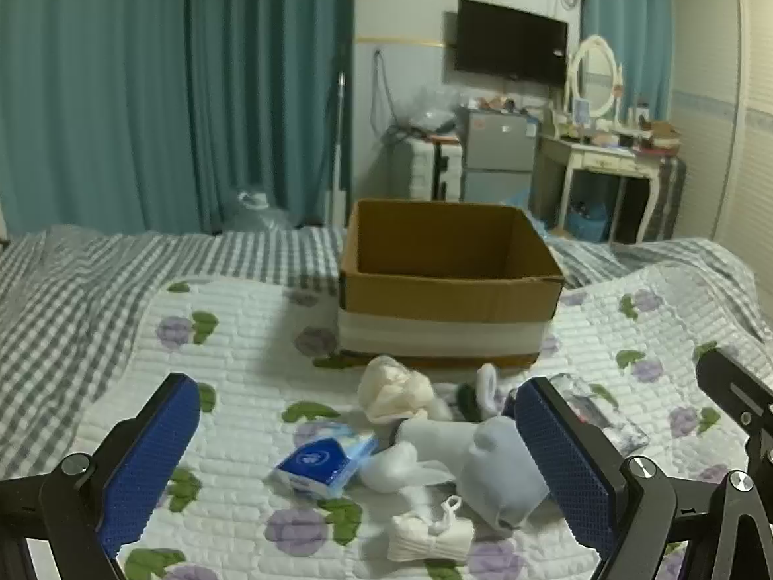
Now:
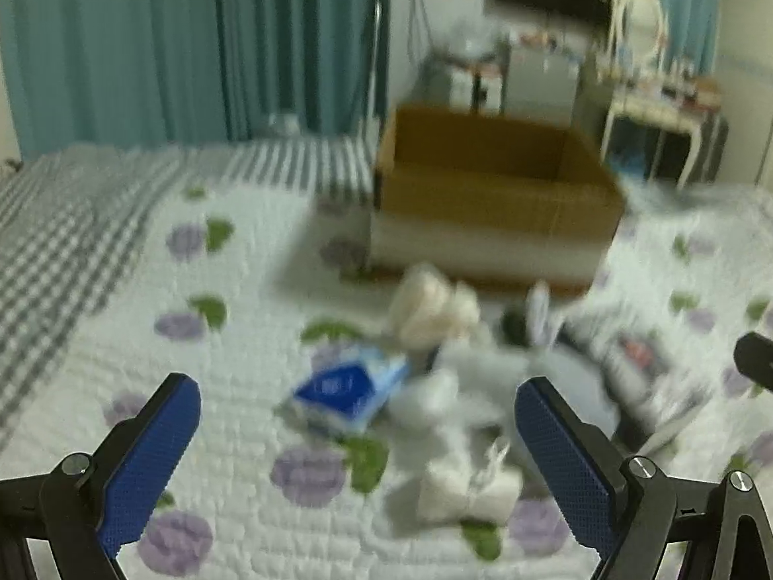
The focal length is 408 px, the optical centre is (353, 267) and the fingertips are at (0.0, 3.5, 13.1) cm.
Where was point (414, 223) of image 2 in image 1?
[376, 315]
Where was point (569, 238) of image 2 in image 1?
[514, 317]
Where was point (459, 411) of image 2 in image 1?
[419, 475]
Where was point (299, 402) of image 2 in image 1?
[285, 474]
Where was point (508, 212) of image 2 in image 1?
[458, 299]
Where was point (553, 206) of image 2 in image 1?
[499, 289]
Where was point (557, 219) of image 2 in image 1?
[503, 300]
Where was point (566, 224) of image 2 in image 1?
[511, 303]
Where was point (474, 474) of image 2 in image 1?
[432, 524]
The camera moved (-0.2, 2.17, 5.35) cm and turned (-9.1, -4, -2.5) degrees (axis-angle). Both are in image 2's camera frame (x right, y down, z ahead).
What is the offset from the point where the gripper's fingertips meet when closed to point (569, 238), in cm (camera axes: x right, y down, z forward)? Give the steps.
In image 1: (514, 317)
Lens distortion: too large to triangulate
Estimated depth ~ 30.5 cm
Right of the camera ~ 18.0 cm
Down from the camera ~ -2.4 cm
From the fingertips = (right, down, depth) - fingertips = (18.0, -2.4, 30.5) - (0.0, 3.5, 13.1) = (18.0, -5.9, 17.4) cm
If I closed now, would that point be between the fingertips? no
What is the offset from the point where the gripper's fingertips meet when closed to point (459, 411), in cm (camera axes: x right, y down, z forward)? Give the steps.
In image 1: (419, 475)
Lens distortion: significant, but it mostly cancels in the depth
With the camera's turn undone = (419, 475) rotated by (9.1, 4, 2.5) degrees = (436, 404)
Shift in x = 436 - 459 = -23 px
Pixels from centre = 436 - 353 = 83 px
Depth = (focal length * move right - pixels from centre * move ahead) / shift = (408 * (-0.2) - 83 * 5.35) / (-23) = (-81.6 - 444.05) / (-23) = -525.65 / (-23) = 22.9 cm
Right of the camera ~ 6.4 cm
Down from the camera ~ 8.7 cm
From the fingertips = (right, down, depth) - fingertips = (6.4, 8.7, 22.9) - (0.0, 3.5, 13.1) = (6.4, 5.2, 9.8) cm
If I closed now, would that point be between the fingertips? no
